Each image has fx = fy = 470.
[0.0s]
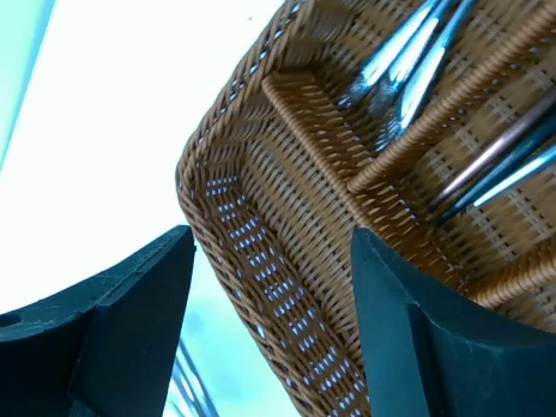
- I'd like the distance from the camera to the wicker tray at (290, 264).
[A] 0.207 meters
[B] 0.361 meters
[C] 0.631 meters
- B
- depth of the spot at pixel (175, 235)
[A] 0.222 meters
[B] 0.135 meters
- B
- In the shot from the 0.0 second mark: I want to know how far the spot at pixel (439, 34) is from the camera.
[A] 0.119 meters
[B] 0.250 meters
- B
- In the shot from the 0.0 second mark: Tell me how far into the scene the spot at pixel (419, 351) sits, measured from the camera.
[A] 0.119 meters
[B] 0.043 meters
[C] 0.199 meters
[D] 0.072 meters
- D
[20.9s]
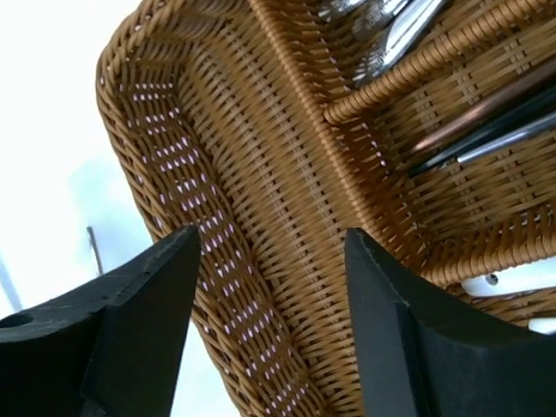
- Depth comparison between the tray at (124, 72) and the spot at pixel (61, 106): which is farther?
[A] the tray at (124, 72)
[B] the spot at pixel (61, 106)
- B
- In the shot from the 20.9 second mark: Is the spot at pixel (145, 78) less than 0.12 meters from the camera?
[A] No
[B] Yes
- A
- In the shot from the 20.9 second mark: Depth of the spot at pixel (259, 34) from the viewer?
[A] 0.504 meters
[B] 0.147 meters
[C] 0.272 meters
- C
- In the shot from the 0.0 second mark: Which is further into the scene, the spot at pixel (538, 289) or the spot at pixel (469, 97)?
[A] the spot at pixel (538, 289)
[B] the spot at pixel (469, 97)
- A
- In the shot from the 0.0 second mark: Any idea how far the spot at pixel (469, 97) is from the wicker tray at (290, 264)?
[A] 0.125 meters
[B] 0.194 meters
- B
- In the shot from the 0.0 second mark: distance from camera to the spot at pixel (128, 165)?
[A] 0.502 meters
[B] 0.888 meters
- A
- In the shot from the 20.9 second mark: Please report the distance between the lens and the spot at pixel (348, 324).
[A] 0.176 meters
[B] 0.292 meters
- B
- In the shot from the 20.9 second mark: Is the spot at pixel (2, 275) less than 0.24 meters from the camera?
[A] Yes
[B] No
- B
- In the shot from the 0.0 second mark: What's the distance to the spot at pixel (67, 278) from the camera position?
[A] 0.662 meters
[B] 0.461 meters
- A
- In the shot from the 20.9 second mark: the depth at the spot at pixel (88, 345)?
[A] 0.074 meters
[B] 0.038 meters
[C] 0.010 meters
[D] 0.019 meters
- A
